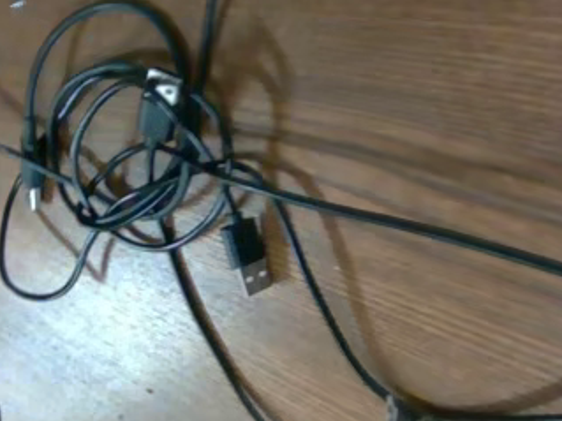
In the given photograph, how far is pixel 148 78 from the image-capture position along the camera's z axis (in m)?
0.224

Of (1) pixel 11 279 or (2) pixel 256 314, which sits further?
(1) pixel 11 279

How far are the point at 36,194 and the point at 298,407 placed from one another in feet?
0.580

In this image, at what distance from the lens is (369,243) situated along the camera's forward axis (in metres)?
0.205

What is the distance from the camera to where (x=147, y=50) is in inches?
9.50

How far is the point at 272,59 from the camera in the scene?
0.213 meters

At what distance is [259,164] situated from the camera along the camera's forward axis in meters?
0.222

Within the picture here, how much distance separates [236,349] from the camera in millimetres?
242

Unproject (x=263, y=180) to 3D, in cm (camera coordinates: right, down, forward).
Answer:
(-0.7, -1.1, 22.2)

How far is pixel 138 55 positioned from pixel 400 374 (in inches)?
6.56

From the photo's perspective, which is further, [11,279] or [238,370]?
[11,279]

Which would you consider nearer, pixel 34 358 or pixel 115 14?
pixel 115 14

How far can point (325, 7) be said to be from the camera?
0.655 ft

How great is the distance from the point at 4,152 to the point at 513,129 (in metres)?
0.257

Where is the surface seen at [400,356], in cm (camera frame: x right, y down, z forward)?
(4.1, 5.1, 20.6)

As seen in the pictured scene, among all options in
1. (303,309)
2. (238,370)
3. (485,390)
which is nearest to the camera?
(485,390)

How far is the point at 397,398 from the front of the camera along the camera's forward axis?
0.206m

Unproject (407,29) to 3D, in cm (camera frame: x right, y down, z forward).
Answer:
(3.9, -5.7, 18.7)

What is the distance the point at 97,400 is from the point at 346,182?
188mm

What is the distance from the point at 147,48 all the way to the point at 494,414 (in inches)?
7.51

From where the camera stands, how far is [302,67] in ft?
0.679

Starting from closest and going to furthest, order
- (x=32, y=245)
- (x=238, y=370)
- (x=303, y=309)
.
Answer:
(x=303, y=309)
(x=238, y=370)
(x=32, y=245)

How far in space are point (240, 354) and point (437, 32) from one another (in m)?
0.144
